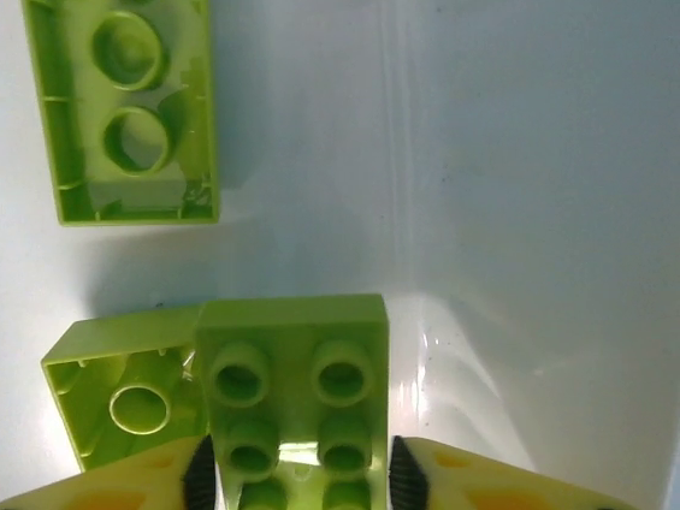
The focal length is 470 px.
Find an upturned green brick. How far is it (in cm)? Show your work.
Position in the image: (128, 107)
Edges: (40, 111), (213, 103)
Apparent size = √((213 - 40)² + (111 - 103)²) = 173 px
Real size ≈ 3.2 cm
Depth = focal length × real size / apparent size = 470 × 3.2 / 173 = 8.7 cm
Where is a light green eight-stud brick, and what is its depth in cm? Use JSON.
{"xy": [293, 391], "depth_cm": 8.4}
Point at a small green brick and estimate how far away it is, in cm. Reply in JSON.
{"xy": [120, 403], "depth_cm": 10.1}
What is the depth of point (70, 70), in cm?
8.8
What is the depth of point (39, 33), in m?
0.08
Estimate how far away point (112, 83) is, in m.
0.09
